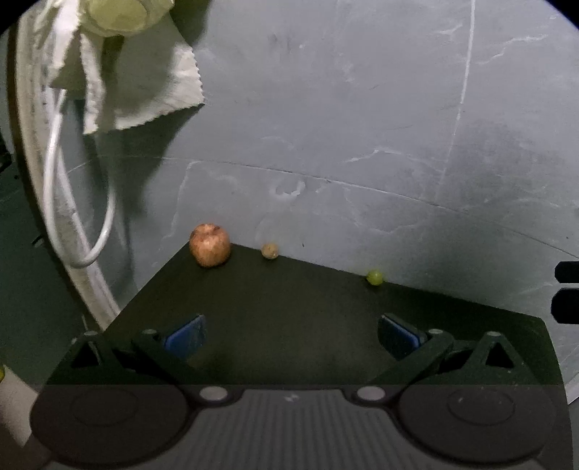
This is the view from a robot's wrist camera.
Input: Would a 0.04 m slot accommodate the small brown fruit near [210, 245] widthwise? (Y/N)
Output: N
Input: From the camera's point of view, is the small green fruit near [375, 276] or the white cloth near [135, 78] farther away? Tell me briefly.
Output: Farther: the small green fruit
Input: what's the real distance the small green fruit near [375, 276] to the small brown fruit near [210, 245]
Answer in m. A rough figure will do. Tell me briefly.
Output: Estimated: 0.24 m.
